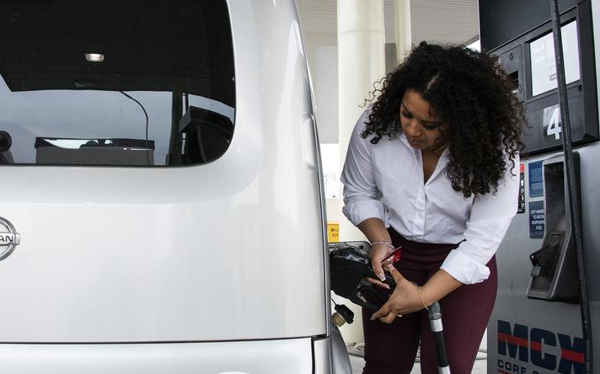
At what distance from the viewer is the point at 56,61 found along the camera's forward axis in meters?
1.55

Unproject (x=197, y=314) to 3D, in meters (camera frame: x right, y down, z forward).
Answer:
(-0.22, 0.27, 1.46)

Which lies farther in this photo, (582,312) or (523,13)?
(523,13)

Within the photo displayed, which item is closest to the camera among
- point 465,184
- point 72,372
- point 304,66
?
point 72,372

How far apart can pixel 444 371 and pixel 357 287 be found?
40cm

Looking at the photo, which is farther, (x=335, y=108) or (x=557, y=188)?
(x=335, y=108)

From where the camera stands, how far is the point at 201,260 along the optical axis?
1.46 metres

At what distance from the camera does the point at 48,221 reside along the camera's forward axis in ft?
4.66

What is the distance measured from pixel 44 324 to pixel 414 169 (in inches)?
54.6

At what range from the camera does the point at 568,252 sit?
283 cm

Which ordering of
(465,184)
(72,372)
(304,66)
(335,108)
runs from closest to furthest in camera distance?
(72,372) → (304,66) → (465,184) → (335,108)

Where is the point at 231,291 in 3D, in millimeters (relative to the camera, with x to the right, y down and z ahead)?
(-148, 224, 1472)

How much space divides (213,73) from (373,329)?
1298 millimetres

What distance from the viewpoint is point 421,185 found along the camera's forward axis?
236 centimetres

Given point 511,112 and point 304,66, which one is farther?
point 511,112

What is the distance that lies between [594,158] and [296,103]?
5.64 feet

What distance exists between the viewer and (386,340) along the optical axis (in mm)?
2498

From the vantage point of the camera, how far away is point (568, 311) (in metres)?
3.11

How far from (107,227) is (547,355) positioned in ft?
8.25

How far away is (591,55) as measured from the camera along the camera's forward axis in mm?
2834

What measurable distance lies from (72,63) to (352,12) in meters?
6.61

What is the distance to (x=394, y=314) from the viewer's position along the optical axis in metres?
2.20

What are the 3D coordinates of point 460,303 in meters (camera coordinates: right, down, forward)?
(0.55, 0.40, 2.36)
